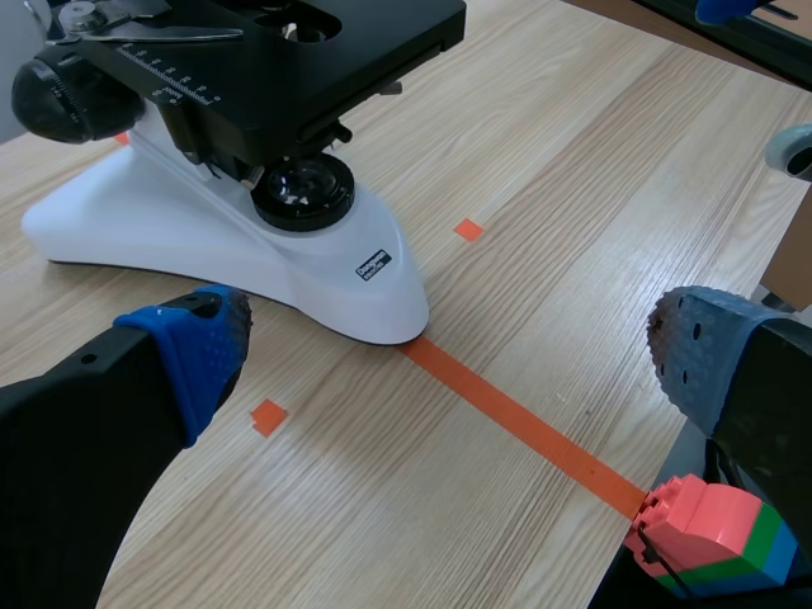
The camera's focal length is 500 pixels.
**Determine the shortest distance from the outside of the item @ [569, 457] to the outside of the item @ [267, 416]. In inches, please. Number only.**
3.4

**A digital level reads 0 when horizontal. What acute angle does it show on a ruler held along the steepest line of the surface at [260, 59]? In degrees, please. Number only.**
3

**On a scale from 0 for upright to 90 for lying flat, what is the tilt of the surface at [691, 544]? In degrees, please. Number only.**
11

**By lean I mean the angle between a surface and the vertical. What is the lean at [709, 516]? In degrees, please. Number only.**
64

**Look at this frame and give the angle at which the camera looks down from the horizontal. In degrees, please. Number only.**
54

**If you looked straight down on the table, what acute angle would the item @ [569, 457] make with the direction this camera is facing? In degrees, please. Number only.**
52

